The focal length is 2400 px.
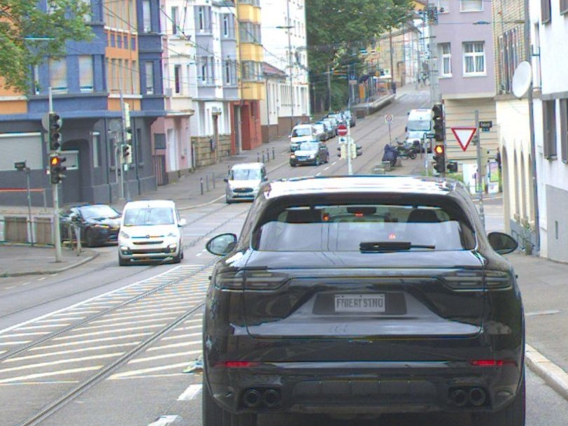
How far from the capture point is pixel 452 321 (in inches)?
536

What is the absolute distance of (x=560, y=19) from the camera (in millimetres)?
52255

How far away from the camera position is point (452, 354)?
13621 mm

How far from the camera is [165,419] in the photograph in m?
17.2

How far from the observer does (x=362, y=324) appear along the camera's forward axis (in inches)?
530

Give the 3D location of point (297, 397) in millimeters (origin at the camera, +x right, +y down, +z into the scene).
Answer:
(80, 1076, 14060)

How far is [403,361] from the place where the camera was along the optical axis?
13.6m

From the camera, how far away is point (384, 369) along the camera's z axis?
1355 centimetres

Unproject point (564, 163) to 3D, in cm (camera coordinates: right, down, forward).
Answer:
(661, -116, 5629)

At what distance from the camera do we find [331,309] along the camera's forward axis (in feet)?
44.4

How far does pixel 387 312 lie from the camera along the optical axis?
13682 millimetres
